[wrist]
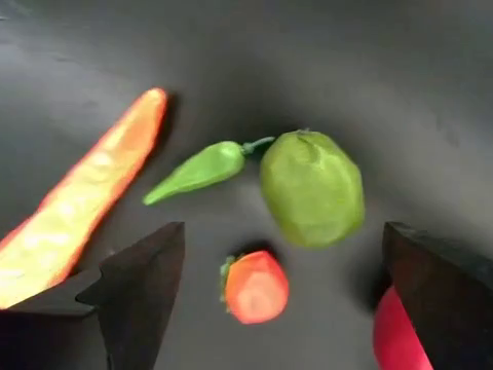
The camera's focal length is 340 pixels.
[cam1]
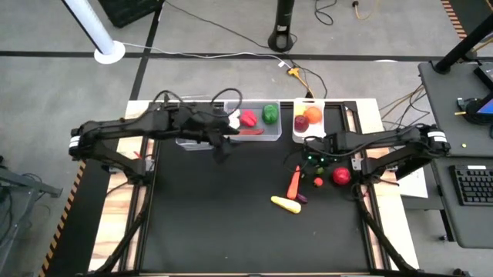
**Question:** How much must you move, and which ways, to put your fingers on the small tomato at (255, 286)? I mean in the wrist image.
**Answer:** Left by 0.013 m; down by 0.046 m; forward by 0.037 m

